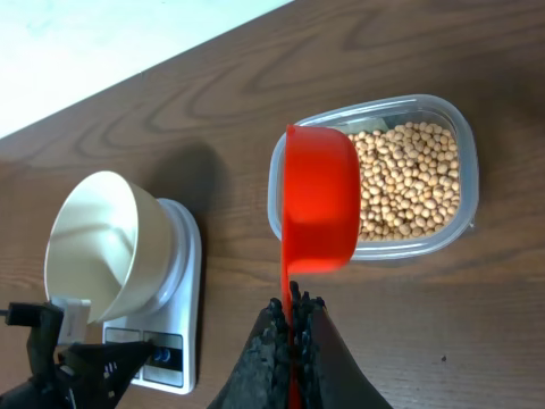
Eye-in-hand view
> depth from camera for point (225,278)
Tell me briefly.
Point (225,278) has a depth from the camera of 41.7 centimetres.
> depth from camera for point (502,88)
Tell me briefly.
Point (502,88) has a depth from the camera of 30.1 centimetres.
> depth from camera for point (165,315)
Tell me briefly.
Point (165,315) has a depth from the camera of 42.4 centimetres.
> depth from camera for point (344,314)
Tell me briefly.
Point (344,314) has a depth from the camera of 33.1 centimetres.
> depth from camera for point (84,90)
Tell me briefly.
Point (84,90) has a depth from the camera of 68.2 centimetres.
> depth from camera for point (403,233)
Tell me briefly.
Point (403,233) has a depth from the camera of 26.6 centimetres.
